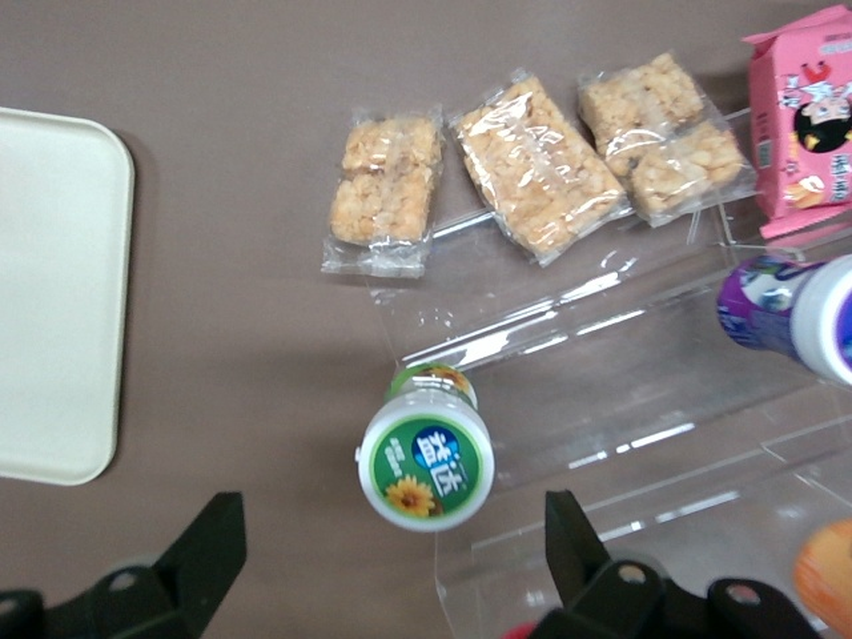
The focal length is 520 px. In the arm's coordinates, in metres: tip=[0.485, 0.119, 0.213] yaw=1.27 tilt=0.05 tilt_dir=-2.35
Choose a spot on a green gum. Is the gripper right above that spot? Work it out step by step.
Green gum: at (426, 461)
Where the gripper would land: (413, 440)
Error right in the picture ≈ 0.005 m
Error up in the picture ≈ -0.008 m
Picture right, in the arm's axes = (cos(yaw), sin(yaw)) = (cos(1.27), sin(1.27)) = (0.296, 0.955)
Picture up, in the arm's axes = (-sin(yaw), cos(yaw)) = (-0.955, 0.296)
Move = error right × picture right + error up × picture up = 0.005 × (0.296, 0.955) + (-0.008) × (-0.955, 0.296) = (0.009, 0.002) m
Target = tip + move = (0.485, 0.119) + (0.009, 0.002) = (0.494, 0.121) m
Length of the move = √(0.009² + 0.002²) = 0.009 m
Lined up (within 0.02 m)? 0.009 < 0.02, so yes
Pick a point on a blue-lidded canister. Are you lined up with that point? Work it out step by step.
Blue-lidded canister: at (799, 317)
Where the gripper would land: (413, 440)
Error right in the picture ≈ 0.158 m
Error up in the picture ≈ 0.046 m
Picture right, in the arm's axes = (cos(yaw), sin(yaw)) = (cos(1.27), sin(1.27)) = (0.296, 0.955)
Picture up, in the arm's axes = (-sin(yaw), cos(yaw)) = (-0.955, 0.296)
Move = error right × picture right + error up × picture up = 0.158 × (0.296, 0.955) + 0.046 × (-0.955, 0.296) = (0.003, 0.165) m
Target = tip + move = (0.485, 0.119) + (0.003, 0.165) = (0.488, 0.284) m
Length of the move = √(0.003² + 0.165²) = 0.165 m
Lined up (within 0.02 m)? 0.165 ≥ 0.02, so no
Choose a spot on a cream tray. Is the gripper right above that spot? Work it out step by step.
Cream tray: at (53, 293)
Where the gripper would land: (413, 440)
Error right in the picture ≈ -0.279 m
Error up in the picture ≈ 0.055 m
Picture right, in the arm's axes = (cos(yaw), sin(yaw)) = (cos(1.27), sin(1.27)) = (0.296, 0.955)
Picture up, in the arm's axes = (-sin(yaw), cos(yaw)) = (-0.955, 0.296)
Move = error right × picture right + error up × picture up = -0.279 × (0.296, 0.955) + 0.055 × (-0.955, 0.296) = (-0.135, -0.250) m
Target = tip + move = (0.485, 0.119) + (-0.135, -0.250) = (0.350, -0.131) m
Length of the move = √((-0.135)² + (-0.250)²) = 0.284 m
Lined up (within 0.02 m)? 0.284 ≥ 0.02, so no
